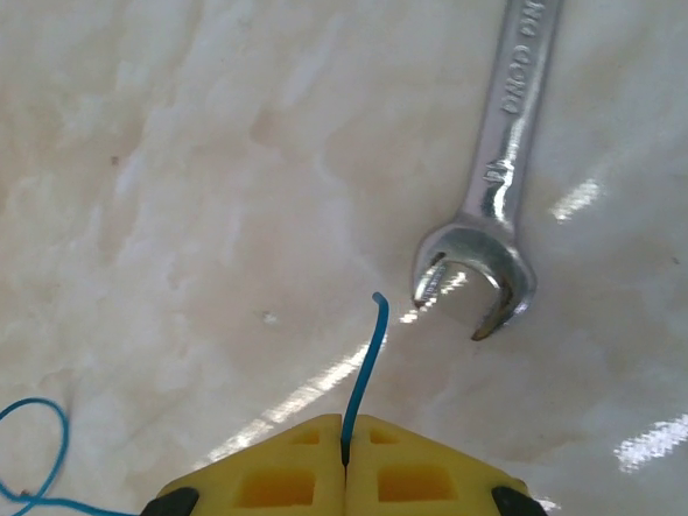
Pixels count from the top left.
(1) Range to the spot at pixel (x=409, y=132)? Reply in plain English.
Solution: The camera sees the spot at pixel (x=409, y=132) at a depth of 12.5 centimetres.
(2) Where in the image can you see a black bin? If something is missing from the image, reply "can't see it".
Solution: can't see it
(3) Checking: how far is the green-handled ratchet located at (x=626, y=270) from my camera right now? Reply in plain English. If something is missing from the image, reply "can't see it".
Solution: can't see it
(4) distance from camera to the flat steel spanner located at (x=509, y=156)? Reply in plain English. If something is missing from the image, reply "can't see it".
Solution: The estimated depth of the flat steel spanner located at (x=509, y=156) from the camera is 11.5 centimetres.
